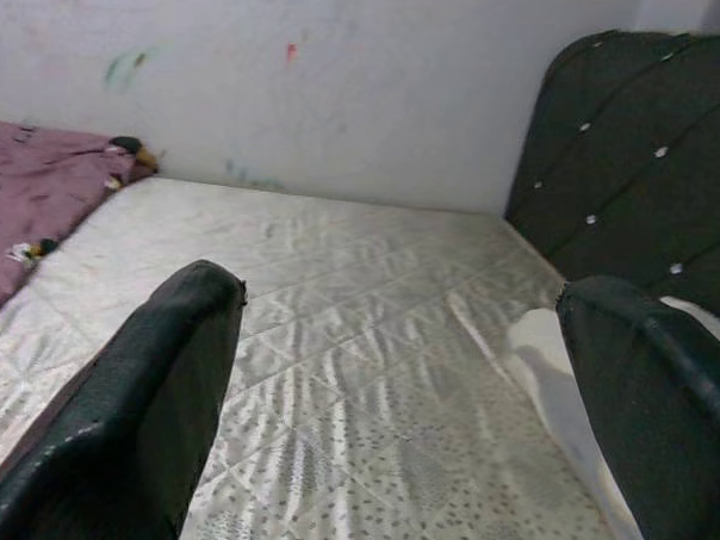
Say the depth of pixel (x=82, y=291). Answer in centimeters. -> About 81.0 cm from the camera.
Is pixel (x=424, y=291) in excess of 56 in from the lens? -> no
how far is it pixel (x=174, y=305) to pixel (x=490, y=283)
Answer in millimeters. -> About 1044 mm, straight-line.
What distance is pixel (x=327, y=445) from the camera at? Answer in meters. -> 0.598 m.
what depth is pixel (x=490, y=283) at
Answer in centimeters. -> I'd say 107.0 cm.
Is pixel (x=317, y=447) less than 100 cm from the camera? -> yes
